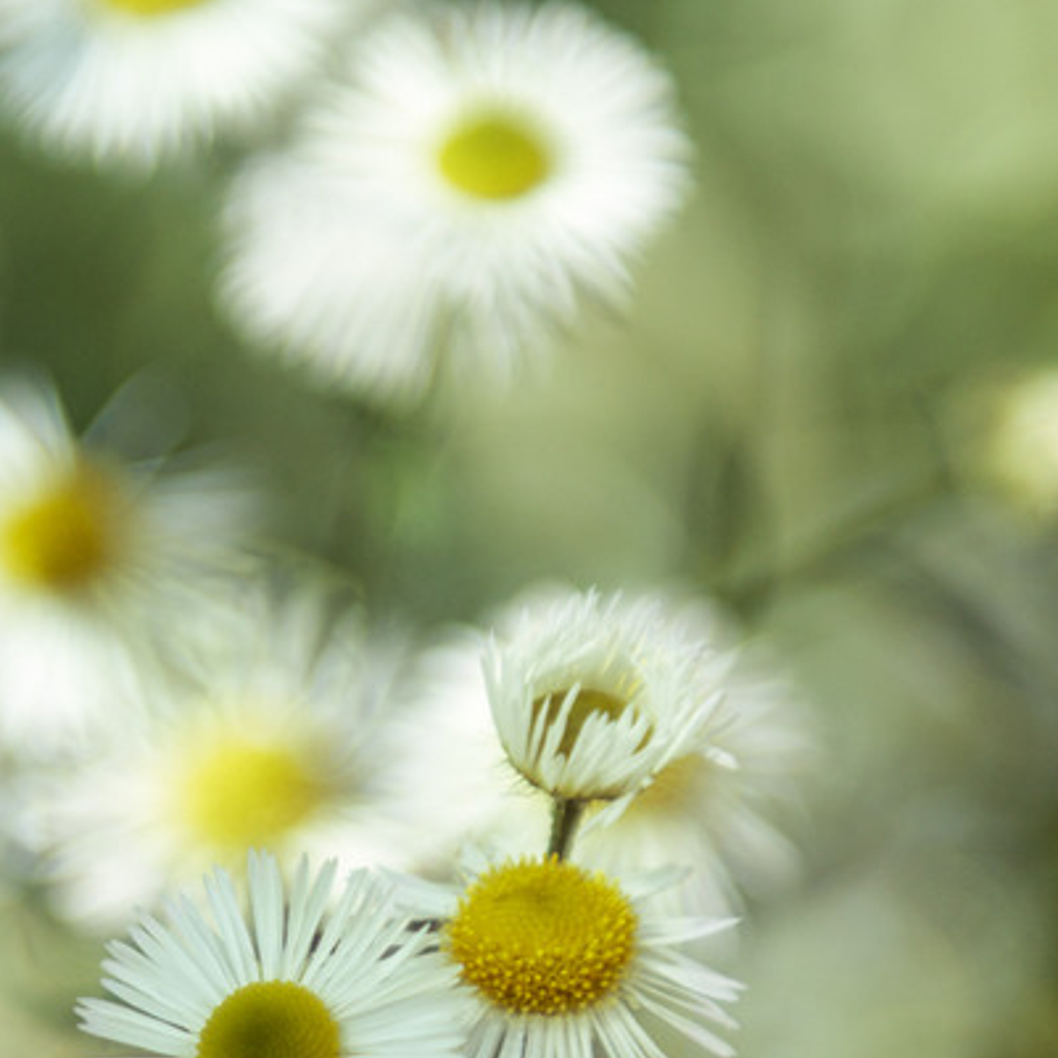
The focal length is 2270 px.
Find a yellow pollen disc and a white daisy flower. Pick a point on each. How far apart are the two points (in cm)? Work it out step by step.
Yellow pollen disc: at (544, 937), depth ≈ 8.5 cm
White daisy flower: at (455, 199), depth ≈ 10.4 cm
Difference in the image plane ≈ 3.3 cm
Depth difference = 10.4 − 8.5 = 1.9 cm
Distance = √(difference in the image plane² + depth difference²) = √(3.3² + 1.9²) = 3.8 cm
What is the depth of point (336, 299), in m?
0.105
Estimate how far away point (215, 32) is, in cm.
10.8
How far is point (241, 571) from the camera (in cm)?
11.5
